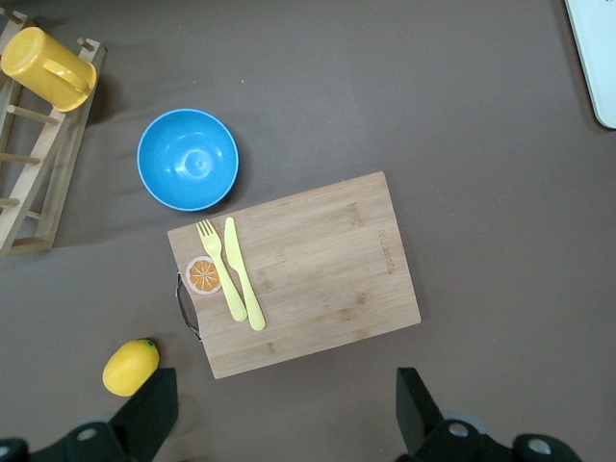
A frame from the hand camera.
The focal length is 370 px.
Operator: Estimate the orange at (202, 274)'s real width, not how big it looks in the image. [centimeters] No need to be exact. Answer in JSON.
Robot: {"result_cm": 5}
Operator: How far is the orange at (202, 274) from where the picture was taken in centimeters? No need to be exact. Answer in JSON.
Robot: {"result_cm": 54}
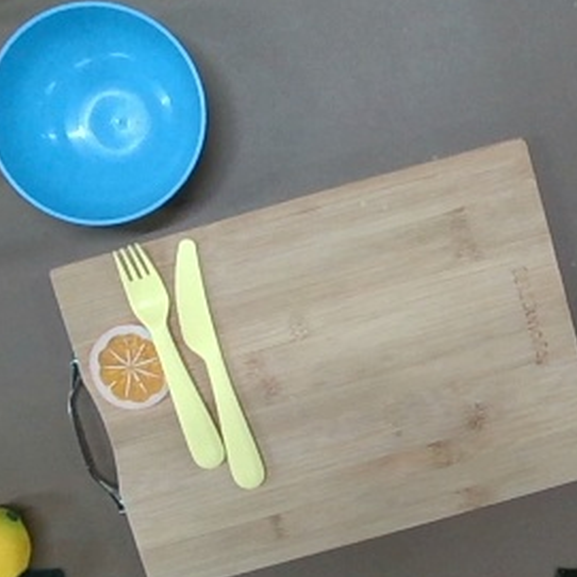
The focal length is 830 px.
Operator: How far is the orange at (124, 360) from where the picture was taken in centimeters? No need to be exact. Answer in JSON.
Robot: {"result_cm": 55}
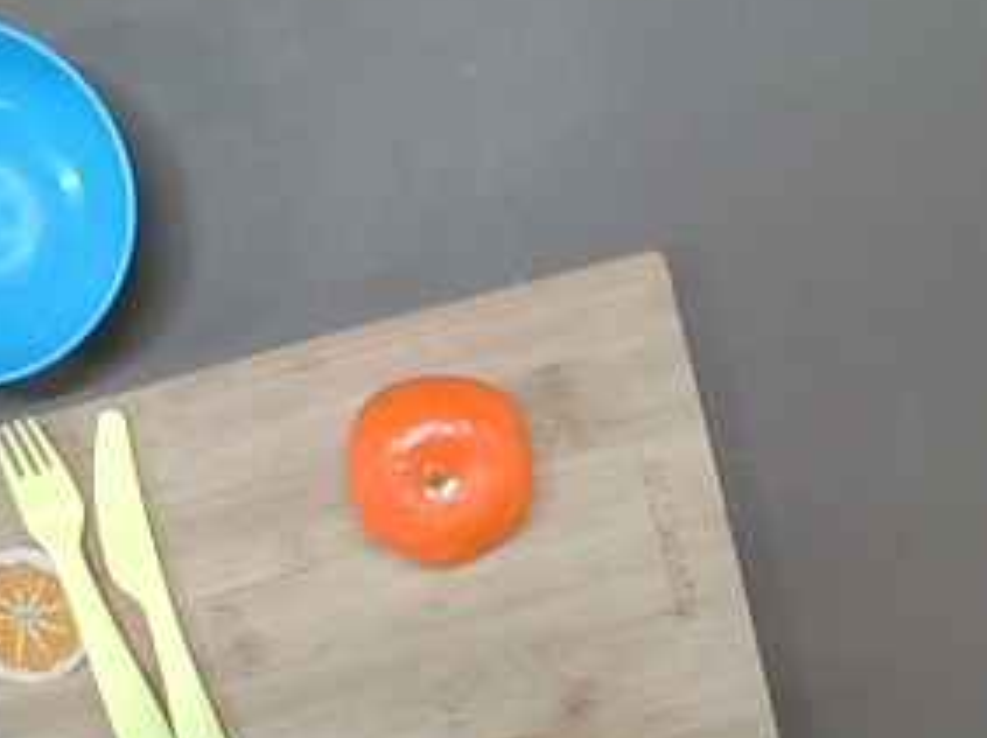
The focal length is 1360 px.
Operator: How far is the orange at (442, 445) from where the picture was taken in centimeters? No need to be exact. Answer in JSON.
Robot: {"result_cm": 50}
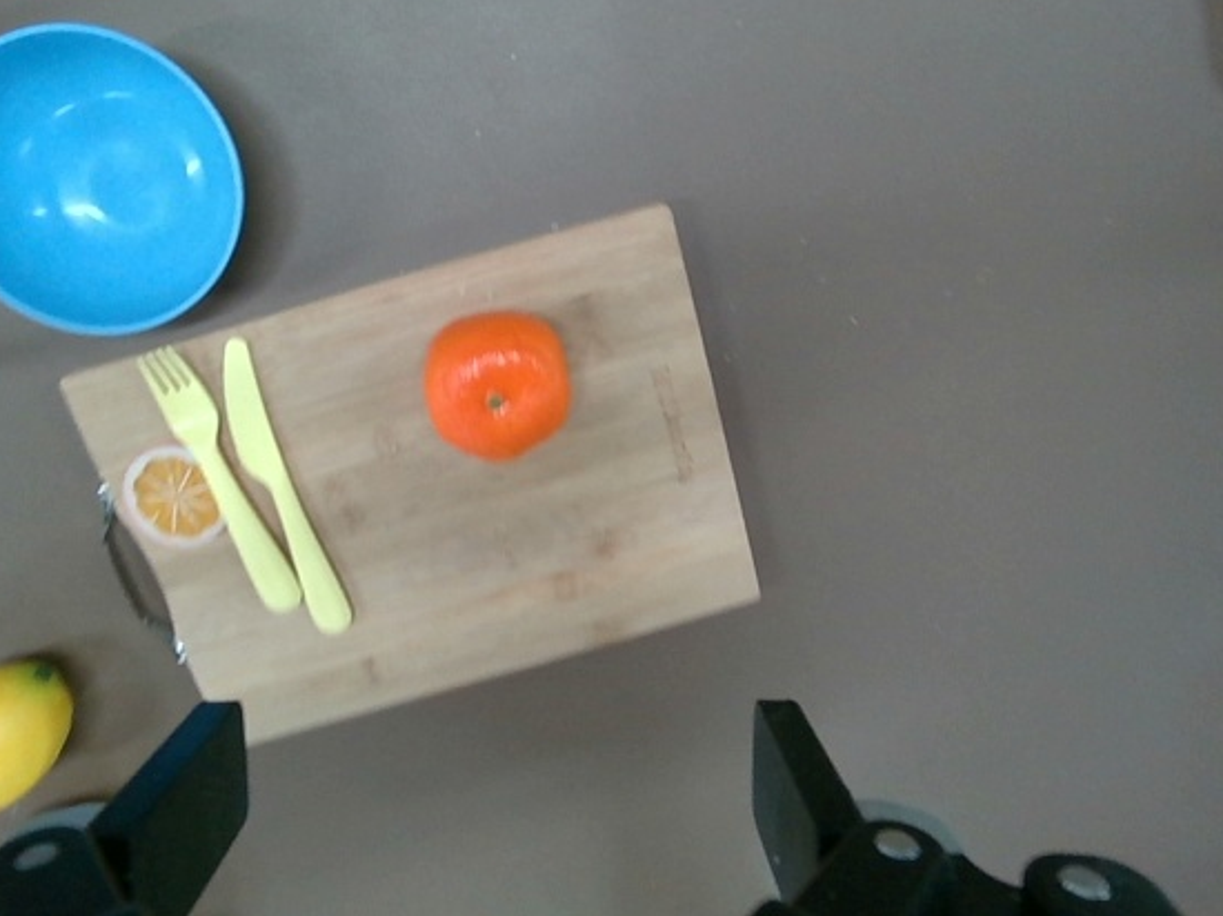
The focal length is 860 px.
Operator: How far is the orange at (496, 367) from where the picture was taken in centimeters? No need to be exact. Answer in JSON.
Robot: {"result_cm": 40}
